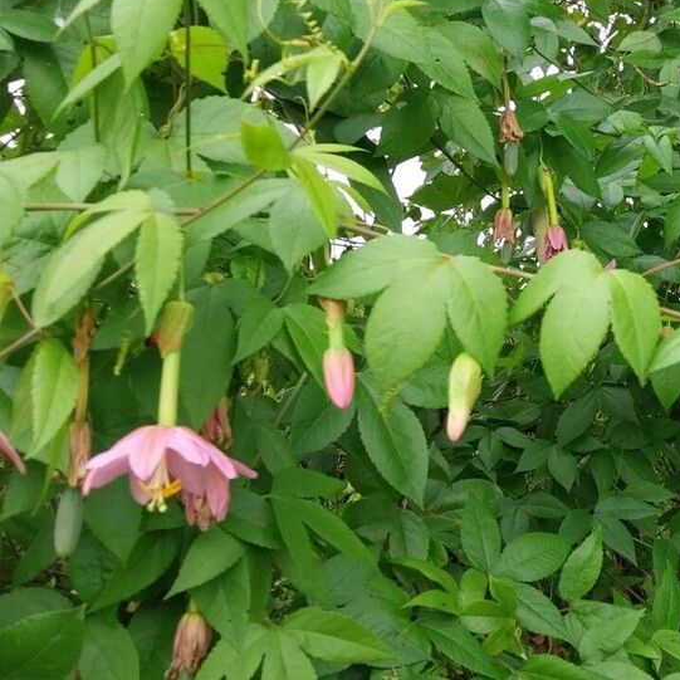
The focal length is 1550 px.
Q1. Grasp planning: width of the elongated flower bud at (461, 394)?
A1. 1.5 centimetres

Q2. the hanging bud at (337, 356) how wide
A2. 1.5 centimetres

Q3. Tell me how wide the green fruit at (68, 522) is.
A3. 1.2 centimetres

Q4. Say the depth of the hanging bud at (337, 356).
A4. 74.8 centimetres

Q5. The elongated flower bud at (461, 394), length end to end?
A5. 4.3 centimetres

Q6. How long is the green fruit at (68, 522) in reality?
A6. 3.3 centimetres

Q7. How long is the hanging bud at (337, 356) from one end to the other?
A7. 5.3 centimetres

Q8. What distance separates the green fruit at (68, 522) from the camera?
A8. 75.6 centimetres

